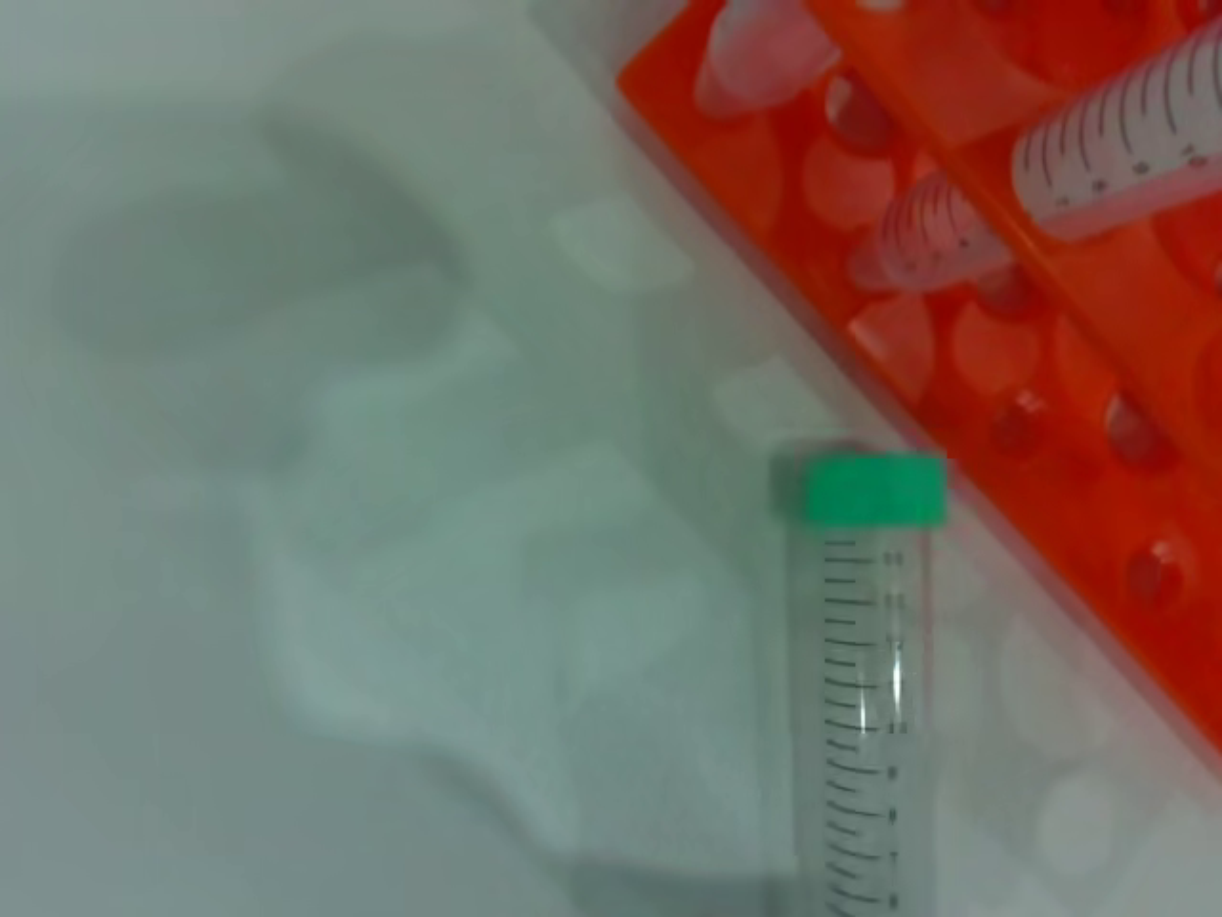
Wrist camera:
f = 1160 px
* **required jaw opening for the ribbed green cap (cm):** 1.0
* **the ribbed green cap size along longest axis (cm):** 2.2
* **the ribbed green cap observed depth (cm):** 16.2
